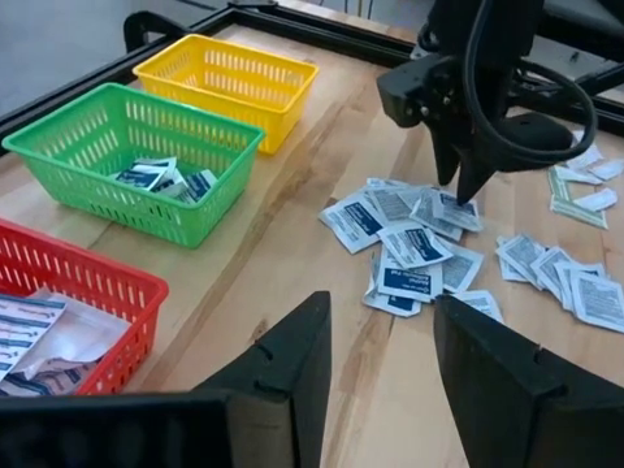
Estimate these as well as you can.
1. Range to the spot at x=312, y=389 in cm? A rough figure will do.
roughly 8 centimeters
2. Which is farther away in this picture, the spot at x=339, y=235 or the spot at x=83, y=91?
the spot at x=83, y=91
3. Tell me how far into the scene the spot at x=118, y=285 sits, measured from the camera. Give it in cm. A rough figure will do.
roughly 25 centimeters
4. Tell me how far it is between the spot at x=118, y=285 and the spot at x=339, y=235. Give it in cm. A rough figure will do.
roughly 17 centimeters
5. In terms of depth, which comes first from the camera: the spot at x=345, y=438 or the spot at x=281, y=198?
the spot at x=345, y=438
